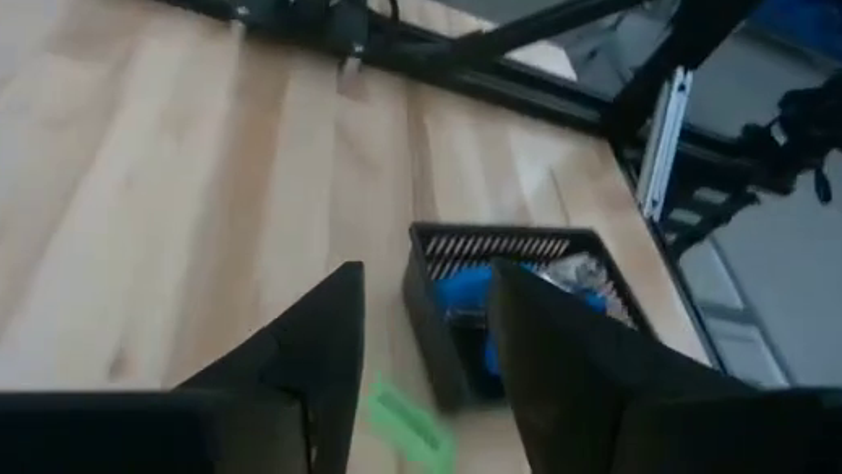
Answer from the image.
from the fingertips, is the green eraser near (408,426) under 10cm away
no
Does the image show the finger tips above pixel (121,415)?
yes
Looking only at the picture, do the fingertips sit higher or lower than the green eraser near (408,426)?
higher
